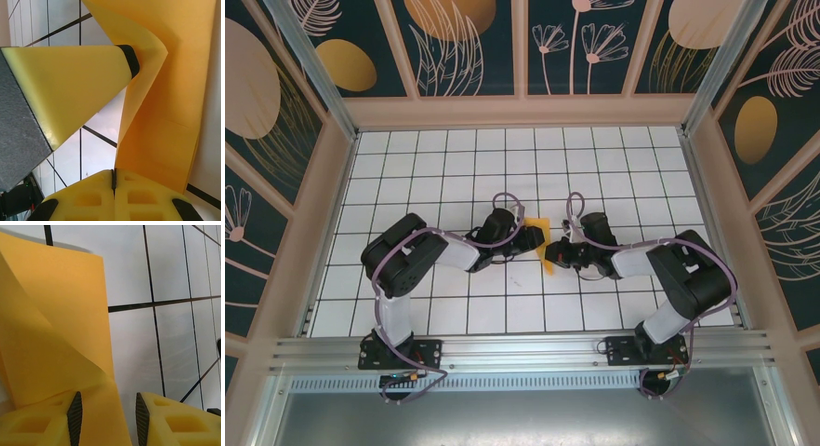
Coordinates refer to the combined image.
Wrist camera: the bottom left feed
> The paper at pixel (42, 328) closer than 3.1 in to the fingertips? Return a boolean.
true
